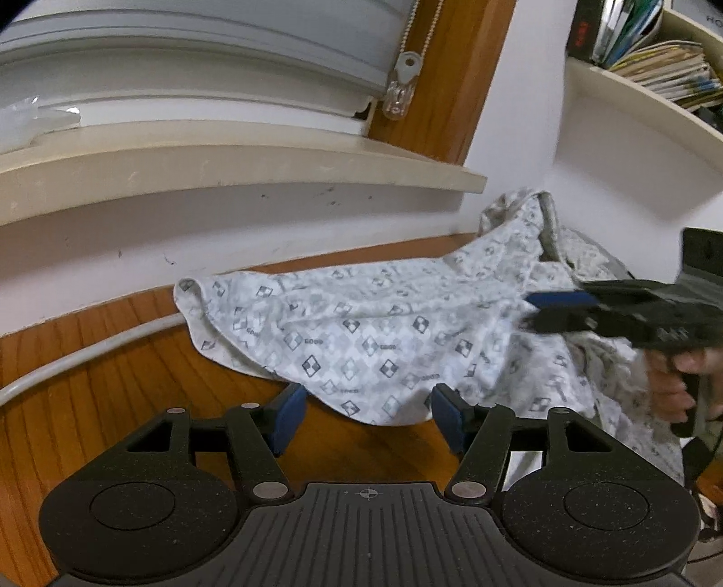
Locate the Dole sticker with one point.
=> I can't find the Dole sticker in this picture.
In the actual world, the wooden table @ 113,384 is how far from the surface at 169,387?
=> 3.3 cm
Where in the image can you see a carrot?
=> This photo doesn't show any carrot.
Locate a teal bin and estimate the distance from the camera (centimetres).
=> I can't see the teal bin here.
